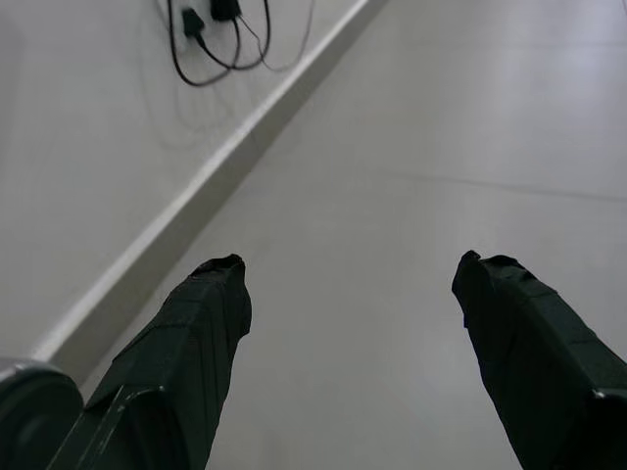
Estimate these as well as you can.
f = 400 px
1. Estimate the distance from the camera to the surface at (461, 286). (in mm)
102
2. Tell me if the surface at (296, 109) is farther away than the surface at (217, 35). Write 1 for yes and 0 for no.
1
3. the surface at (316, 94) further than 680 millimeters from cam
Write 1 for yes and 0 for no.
1
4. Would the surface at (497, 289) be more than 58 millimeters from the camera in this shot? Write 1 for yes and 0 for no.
1
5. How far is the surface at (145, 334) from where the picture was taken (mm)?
67
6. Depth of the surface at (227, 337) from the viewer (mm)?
85
